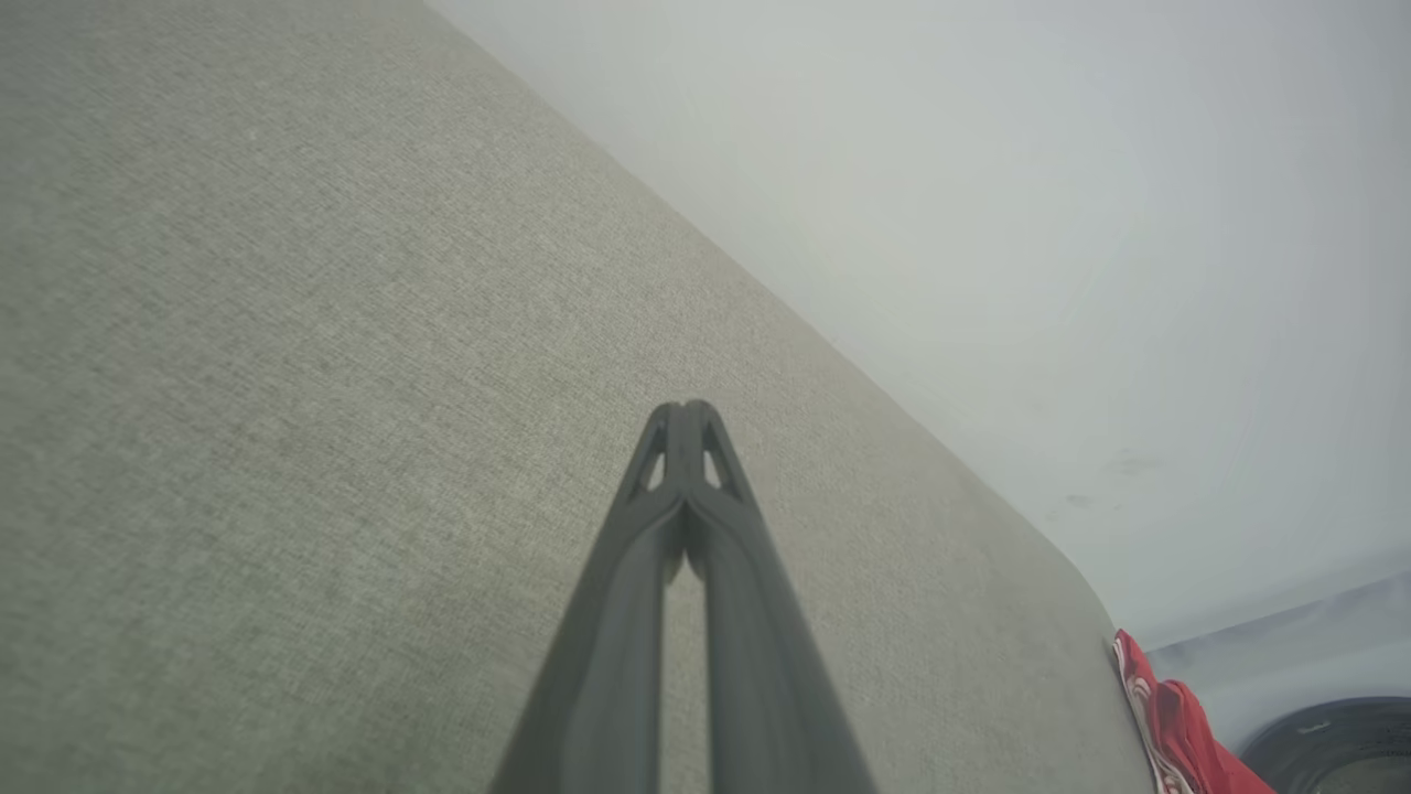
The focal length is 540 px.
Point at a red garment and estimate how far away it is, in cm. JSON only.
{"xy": [1163, 704], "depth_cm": 44.3}
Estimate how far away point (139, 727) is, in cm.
11.1
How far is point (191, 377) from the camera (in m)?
0.15
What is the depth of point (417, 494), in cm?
17.3
